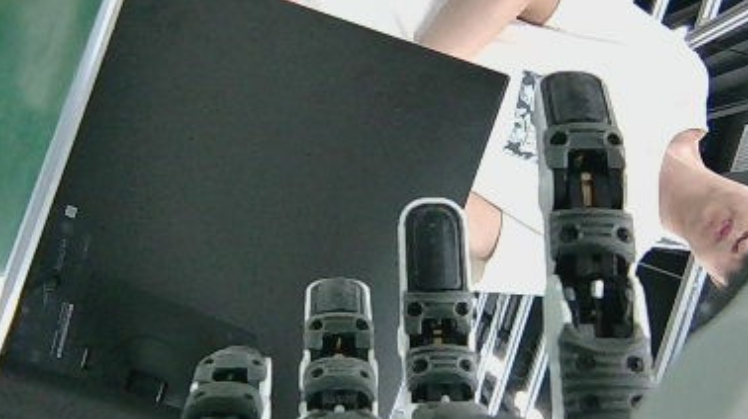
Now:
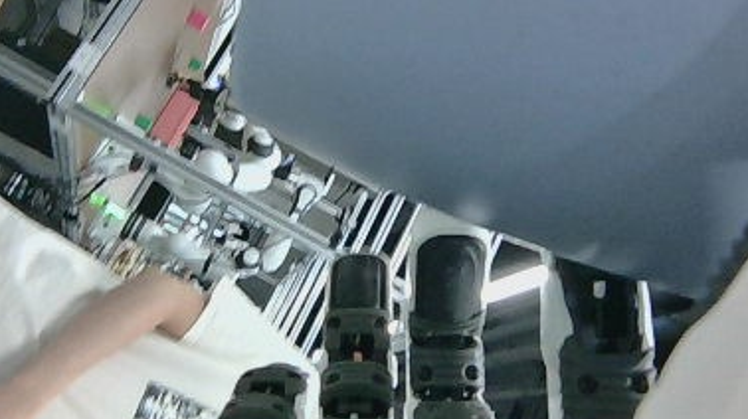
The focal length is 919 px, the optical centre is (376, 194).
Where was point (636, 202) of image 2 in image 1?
out of view
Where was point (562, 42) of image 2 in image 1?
out of view
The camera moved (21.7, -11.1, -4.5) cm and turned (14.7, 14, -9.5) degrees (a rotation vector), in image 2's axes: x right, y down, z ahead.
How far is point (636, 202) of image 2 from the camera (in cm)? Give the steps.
Match in image 1: out of view, so can't triangulate
Estimated depth ≈ 11.7 cm
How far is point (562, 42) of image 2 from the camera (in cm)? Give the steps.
Match in image 1: out of view, so can't triangulate
Estimated depth ≈ 10.8 cm
